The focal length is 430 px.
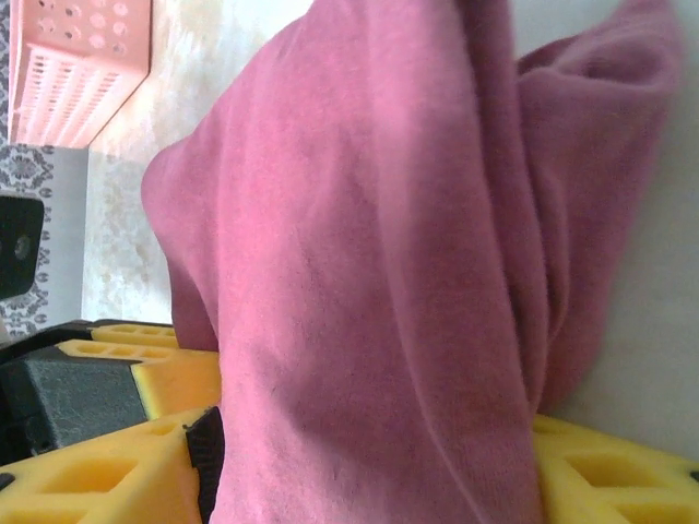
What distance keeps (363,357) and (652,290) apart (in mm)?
54

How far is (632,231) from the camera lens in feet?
0.262

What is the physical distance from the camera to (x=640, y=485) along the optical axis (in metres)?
0.065

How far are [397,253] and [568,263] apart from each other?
0.031 metres

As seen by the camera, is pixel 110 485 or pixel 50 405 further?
pixel 50 405

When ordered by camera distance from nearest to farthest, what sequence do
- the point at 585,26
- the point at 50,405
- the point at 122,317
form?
the point at 585,26, the point at 50,405, the point at 122,317

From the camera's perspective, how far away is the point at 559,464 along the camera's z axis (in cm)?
6.6

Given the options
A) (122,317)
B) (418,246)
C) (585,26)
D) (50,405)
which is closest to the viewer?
(418,246)

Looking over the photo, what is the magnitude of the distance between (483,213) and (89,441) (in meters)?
0.076

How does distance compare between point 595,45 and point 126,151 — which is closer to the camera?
point 595,45

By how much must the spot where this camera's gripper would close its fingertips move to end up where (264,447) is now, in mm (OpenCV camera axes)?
(-19, 5, 2)

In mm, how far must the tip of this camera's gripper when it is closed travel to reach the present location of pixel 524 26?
98

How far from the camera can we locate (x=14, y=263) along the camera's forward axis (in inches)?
6.78

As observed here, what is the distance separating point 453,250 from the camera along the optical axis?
0.064 metres

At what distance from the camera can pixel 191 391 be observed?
15.9 cm

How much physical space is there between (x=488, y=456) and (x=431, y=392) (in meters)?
0.014

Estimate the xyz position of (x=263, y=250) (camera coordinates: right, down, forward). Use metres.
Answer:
(-0.020, -0.004, 0.100)

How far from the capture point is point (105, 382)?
145 mm

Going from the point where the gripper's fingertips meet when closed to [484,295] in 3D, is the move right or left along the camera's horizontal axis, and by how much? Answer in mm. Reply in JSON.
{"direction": "right", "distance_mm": 20}

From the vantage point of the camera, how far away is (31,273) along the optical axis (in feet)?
0.603

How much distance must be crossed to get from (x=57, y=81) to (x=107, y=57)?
0.210 feet

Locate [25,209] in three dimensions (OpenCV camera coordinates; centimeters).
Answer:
(-13.2, -2.4, 17.3)

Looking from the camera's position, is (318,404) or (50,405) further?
(50,405)

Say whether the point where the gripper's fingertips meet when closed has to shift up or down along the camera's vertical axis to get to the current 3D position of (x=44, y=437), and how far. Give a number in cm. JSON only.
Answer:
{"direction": "down", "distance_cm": 2.4}

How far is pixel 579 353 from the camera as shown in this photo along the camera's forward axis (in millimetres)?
83

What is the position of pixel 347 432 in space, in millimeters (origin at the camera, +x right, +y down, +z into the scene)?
(0, 32, 82)

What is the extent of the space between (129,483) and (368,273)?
0.050 m
